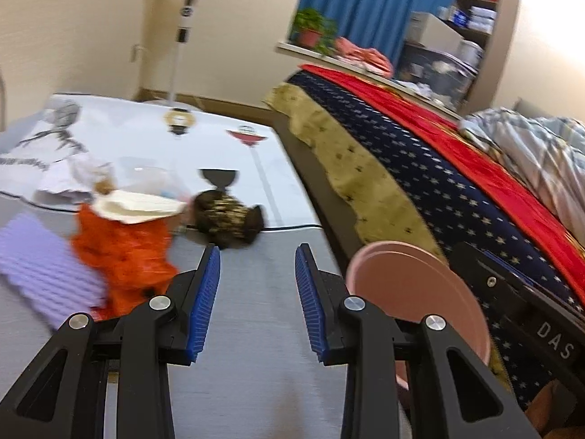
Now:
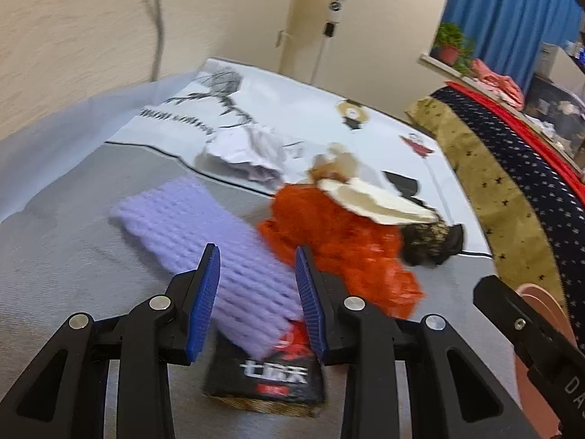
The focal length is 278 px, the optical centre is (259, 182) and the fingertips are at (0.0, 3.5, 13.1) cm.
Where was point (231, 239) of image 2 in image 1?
[51, 254]
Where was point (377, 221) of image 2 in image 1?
[126, 222]
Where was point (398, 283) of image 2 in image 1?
[148, 268]
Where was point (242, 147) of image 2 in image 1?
[64, 177]
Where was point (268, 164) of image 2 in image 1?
[83, 187]
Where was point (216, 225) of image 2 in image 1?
[42, 245]
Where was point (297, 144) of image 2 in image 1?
[107, 165]
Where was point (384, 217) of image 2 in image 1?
[133, 217]
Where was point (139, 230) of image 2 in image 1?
out of view
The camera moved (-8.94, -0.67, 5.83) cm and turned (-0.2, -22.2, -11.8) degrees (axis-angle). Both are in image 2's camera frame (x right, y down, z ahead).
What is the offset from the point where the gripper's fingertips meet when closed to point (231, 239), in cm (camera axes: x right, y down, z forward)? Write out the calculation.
In image 1: (51, 254)
Lens distortion: too large to triangulate
Depth ≈ 18.7 cm
Right of the camera = (x - centre x) * depth / focal length = (231 - 259) * 18.7 / 278 = -1.9 cm
Down from the camera = (y - centre y) * depth / focal length = (239 - 182) * 18.7 / 278 = 3.8 cm
From the fingertips = (right, down, depth) - fingertips = (-1.9, 3.8, 18.7) - (0.0, 3.5, 13.1) = (-1.9, 0.3, 5.6) cm
Between the fingers? no
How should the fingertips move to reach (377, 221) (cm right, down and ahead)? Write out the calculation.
In image 1: (126, 222)
Lens distortion: too large to triangulate
Depth ≈ 13.9 cm
Right of the camera ≈ 6.3 cm
Down from the camera ≈ 2.1 cm
From the fingertips = (right, down, depth) - fingertips = (6.3, 2.1, 13.9) - (0.0, 3.5, 13.1) = (6.3, -1.4, 0.8) cm
Between the fingers? no
